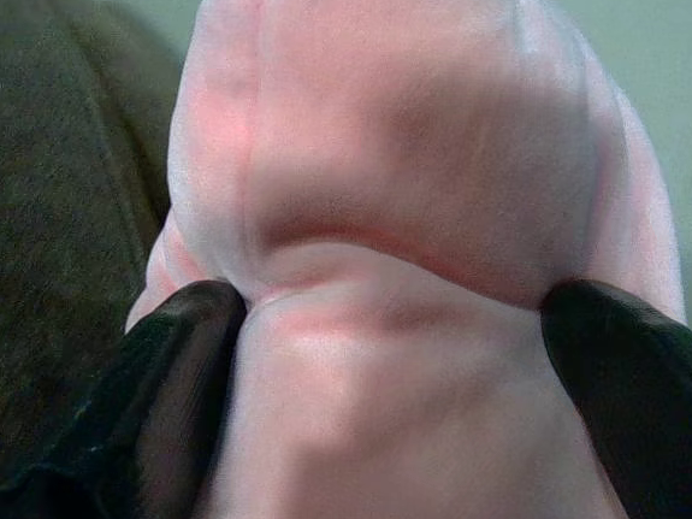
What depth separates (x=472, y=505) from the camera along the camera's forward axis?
7.5 centimetres

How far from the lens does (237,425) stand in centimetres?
8.0

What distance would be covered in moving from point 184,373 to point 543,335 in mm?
69

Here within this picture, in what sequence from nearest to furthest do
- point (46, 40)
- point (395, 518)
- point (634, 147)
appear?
1. point (395, 518)
2. point (634, 147)
3. point (46, 40)

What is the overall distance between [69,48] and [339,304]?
25.6 cm

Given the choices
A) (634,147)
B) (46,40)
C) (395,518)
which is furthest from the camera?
(46,40)

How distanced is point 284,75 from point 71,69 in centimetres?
21.9

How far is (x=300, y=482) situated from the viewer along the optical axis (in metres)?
0.071

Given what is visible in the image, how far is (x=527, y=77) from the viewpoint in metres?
0.081

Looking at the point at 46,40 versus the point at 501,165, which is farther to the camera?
the point at 46,40

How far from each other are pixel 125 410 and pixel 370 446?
0.111ft

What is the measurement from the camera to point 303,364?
7.8 cm

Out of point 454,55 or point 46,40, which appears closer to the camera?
point 454,55

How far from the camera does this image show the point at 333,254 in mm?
85

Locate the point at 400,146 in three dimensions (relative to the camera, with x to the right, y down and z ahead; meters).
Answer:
(0.009, -0.018, 0.080)

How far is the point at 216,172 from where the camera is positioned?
0.088 meters

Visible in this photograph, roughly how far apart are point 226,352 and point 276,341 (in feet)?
0.042

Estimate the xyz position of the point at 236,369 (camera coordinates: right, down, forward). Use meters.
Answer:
(-0.019, 0.019, 0.088)

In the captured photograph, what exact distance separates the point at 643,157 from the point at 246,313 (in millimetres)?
91

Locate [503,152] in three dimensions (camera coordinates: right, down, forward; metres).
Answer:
(0.027, -0.018, 0.084)

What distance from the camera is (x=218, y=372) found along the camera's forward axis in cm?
8.5

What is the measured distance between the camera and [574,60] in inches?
3.41

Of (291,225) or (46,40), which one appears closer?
(291,225)
